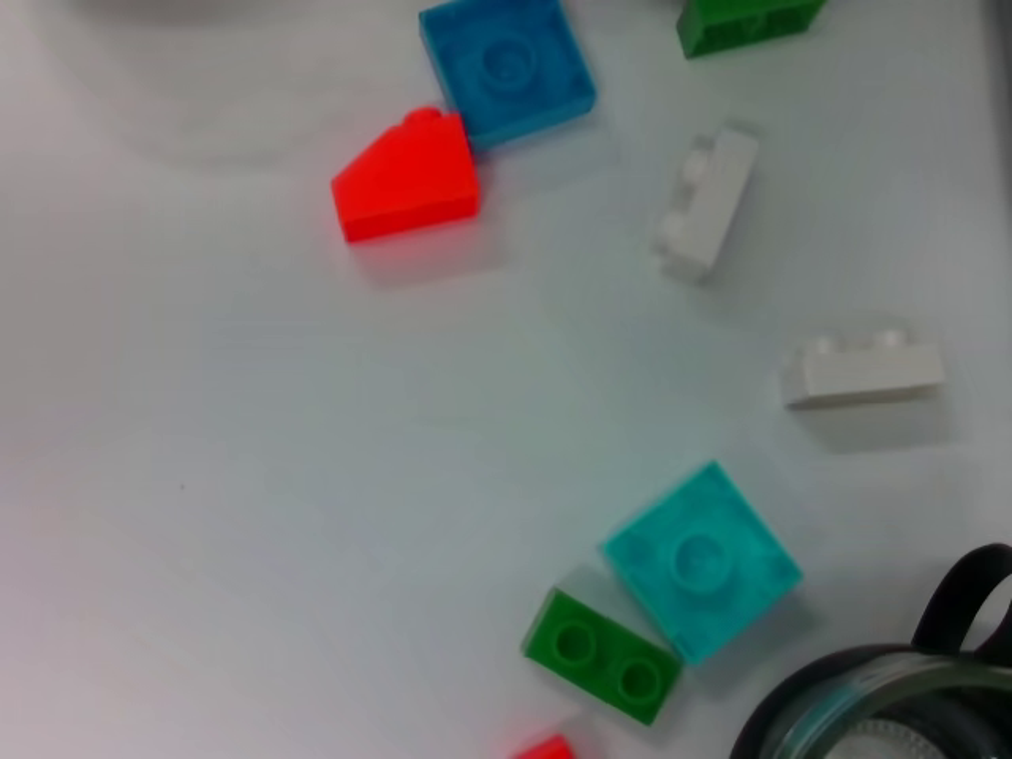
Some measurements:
If every pixel's y is replaced by the image height minus y, which side of the green block at (603, 655) does the red wedge land on, left or right?

left

From the camera's view, which of right or left makes the statement 'the red wedge lies to the ___ of the green block at (603, 655)' untrue?

right

